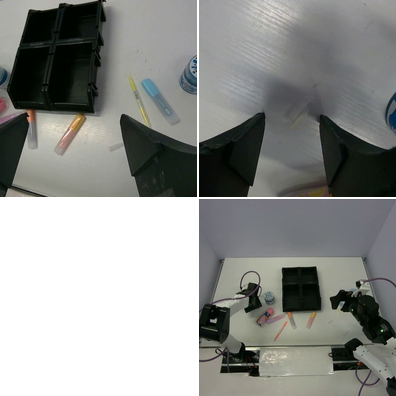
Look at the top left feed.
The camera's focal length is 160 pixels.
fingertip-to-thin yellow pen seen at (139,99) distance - 29 centimetres
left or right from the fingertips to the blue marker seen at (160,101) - right
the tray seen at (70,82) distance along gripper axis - 25 centimetres
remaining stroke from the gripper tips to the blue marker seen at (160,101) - 15 centimetres
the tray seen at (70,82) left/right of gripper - left
